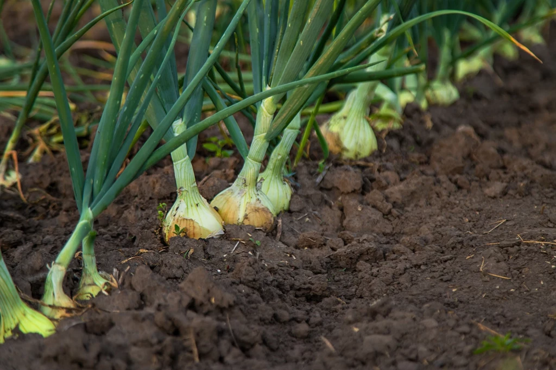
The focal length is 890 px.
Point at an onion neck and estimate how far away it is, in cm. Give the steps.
Location: (257, 145)
Edge pixels: (245, 186), (270, 99)
Size in the image = sqrt((270 - 245)^2 + (186 - 99)^2) = 91 px
Actual size ≈ 11.3 cm
Distance = focal length * actual size / size in the image = 890 * 11.3 / 91 = 110.5 cm
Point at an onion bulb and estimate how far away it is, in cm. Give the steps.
Location: (189, 202)
Edge pixels: (175, 121), (195, 238)
Size in the image = sqrt((195 - 175)^2 + (238 - 121)^2) = 119 px
Actual size ≈ 14.3 cm
Distance = focal length * actual size / size in the image = 890 * 14.3 / 119 = 106.9 cm
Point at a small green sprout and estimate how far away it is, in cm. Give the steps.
Location: (501, 344)
Edge pixels: (473, 351), (530, 340)
Size in the image = sqrt((530 - 473)^2 + (351 - 340)^2) = 58 px
Actual size ≈ 5.7 cm
Distance = focal length * actual size / size in the image = 890 * 5.7 / 58 = 87.5 cm
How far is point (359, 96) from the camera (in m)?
1.322
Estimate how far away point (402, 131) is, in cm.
140.6
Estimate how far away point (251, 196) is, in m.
1.107
